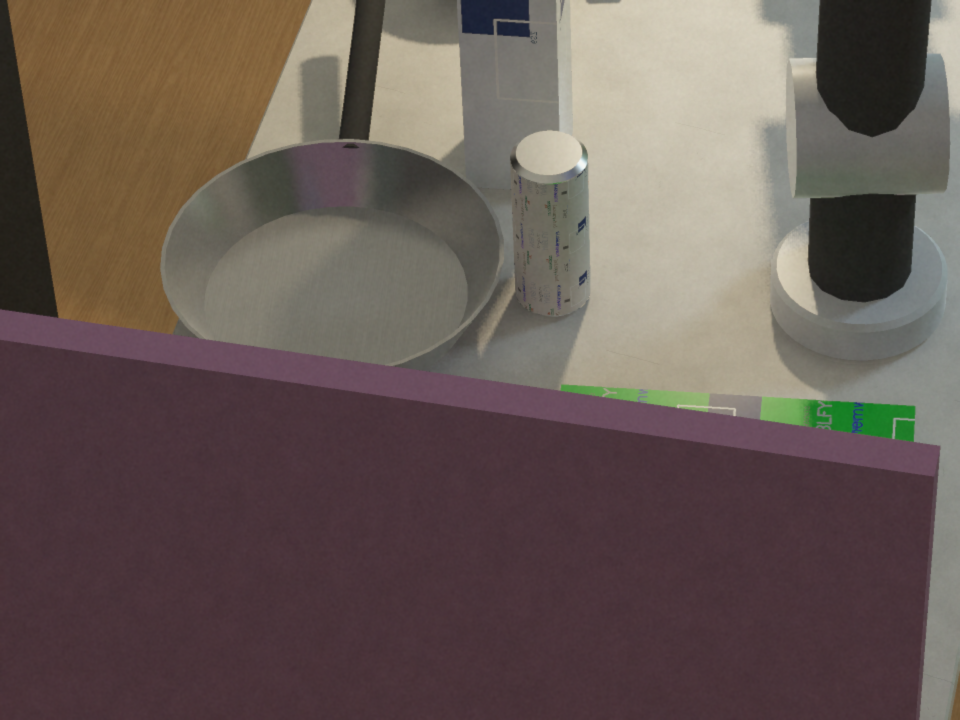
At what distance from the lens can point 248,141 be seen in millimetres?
4009

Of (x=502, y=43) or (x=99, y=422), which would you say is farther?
(x=502, y=43)

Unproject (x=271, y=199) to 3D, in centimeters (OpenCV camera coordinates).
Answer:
(-15.0, -11.5, 266.9)

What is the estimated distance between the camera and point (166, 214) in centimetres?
393.2

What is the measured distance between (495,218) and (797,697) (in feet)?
2.67

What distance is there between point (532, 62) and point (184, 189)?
1401 millimetres

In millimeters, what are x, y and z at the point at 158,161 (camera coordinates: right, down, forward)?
(-345, -213, 3991)

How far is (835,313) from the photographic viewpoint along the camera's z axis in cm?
254.2

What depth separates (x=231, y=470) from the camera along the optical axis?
183.0 cm

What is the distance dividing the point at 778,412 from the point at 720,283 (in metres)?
0.15

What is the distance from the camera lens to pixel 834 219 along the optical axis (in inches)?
98.58

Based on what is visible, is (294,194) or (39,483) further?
(294,194)

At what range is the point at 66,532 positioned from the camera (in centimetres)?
189.4

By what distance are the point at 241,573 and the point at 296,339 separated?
2.338 feet

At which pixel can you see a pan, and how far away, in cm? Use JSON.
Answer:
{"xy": [337, 242], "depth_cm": 265.4}

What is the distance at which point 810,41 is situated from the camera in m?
2.80

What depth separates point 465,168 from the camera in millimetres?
2683

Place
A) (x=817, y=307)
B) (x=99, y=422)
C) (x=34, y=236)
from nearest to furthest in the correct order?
1. (x=99, y=422)
2. (x=817, y=307)
3. (x=34, y=236)
